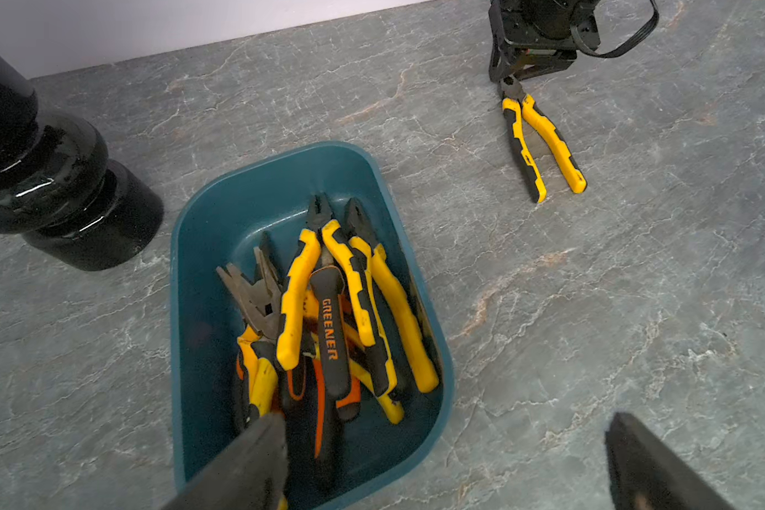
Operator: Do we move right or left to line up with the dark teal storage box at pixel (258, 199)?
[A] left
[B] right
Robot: A
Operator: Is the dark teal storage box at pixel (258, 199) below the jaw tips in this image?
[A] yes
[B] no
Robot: B
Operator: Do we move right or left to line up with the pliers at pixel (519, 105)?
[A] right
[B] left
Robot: A
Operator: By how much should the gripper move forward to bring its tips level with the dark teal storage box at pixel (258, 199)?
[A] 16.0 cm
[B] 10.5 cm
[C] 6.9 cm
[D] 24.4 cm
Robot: D
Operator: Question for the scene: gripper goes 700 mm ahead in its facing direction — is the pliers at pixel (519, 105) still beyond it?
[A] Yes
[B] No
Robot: B
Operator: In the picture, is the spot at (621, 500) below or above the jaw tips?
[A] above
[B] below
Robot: B
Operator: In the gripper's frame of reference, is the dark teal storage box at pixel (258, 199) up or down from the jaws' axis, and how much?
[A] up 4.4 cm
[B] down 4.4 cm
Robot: B
